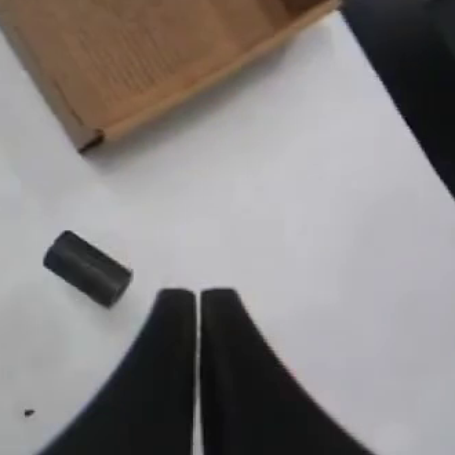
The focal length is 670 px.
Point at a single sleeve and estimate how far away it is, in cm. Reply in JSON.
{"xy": [87, 268], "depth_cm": 29.9}
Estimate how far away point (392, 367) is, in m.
0.360
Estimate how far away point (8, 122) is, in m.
0.318
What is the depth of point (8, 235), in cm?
30.7
